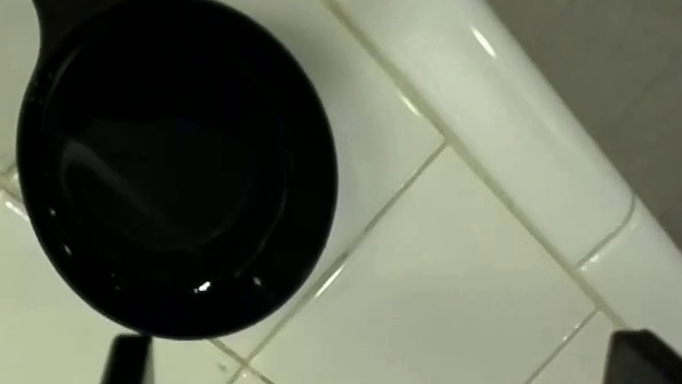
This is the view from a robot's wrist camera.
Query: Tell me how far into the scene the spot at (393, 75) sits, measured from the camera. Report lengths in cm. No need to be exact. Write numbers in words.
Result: Thirty centimetres
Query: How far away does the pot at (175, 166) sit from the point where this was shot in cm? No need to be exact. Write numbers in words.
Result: Twenty-five centimetres
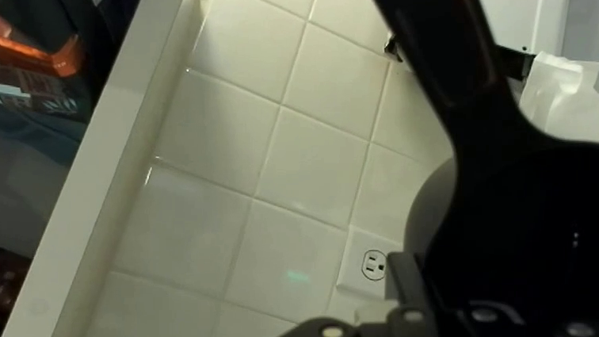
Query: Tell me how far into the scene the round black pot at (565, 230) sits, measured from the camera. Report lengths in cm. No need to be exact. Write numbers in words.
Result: Eighteen centimetres
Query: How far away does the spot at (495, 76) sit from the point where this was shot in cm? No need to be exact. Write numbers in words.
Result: Fifteen centimetres
